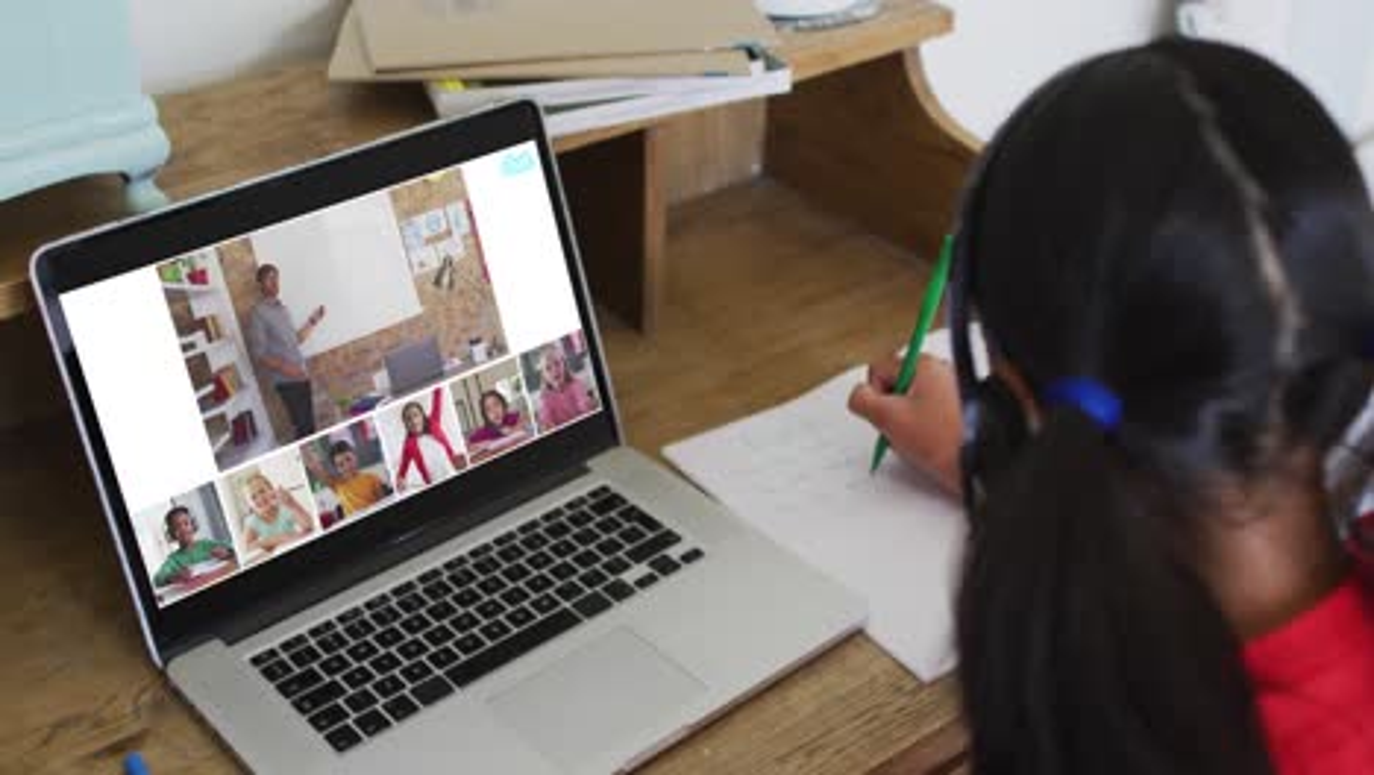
The photo places the green pen located at <917, 339> at a depth of 5 feet.
The Euclidean distance from the green pen located at <917, 339> to the laptop screen bezel located at <391, 521> measures 1 foot.
The laptop screen bezel has a depth from the camera of 5 feet.
Between the spot at <591, 562> and the spot at <1002, 406>, the distance is 1 foot.
The laptop keyboard is at a depth of 5 feet.
Between the spot at <1002, 406> and the spot at <532, 562>, the one that lies farther from the camera is the spot at <532, 562>.
From where the picture was taken, the spot at <568, 333> is about 5 feet away.
